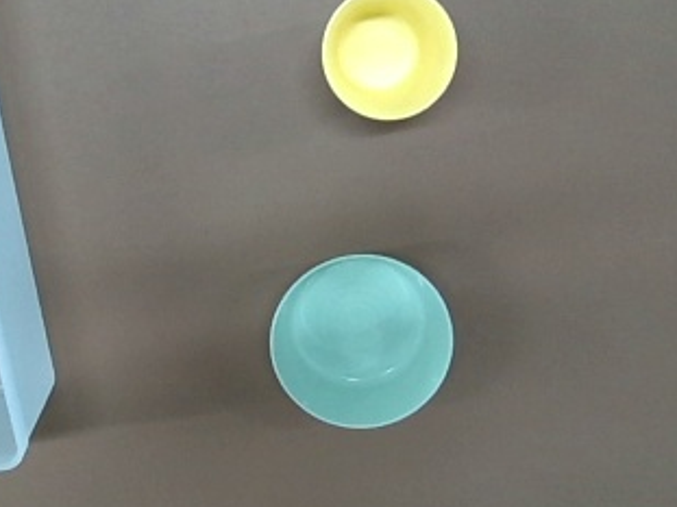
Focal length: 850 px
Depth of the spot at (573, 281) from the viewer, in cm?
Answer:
approx. 59.7 cm
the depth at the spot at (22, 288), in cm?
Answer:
approx. 54.9 cm
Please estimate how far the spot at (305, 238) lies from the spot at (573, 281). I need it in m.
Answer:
approx. 0.188 m
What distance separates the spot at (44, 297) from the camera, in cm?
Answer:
approx. 58.2 cm
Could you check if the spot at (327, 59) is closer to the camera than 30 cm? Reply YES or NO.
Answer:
NO
